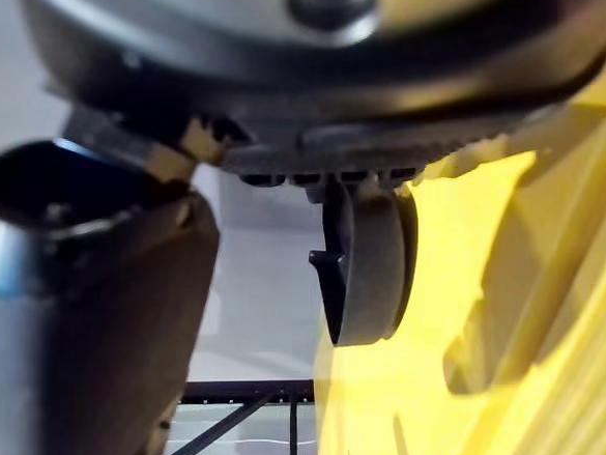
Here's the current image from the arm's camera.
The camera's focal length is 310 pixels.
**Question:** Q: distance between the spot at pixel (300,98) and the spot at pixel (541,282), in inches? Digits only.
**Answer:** 3.5

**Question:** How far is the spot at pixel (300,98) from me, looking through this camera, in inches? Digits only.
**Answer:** 2.0

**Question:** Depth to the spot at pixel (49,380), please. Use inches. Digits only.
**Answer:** 1.8

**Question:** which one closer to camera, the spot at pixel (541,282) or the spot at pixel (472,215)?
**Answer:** spot at pixel (541,282)

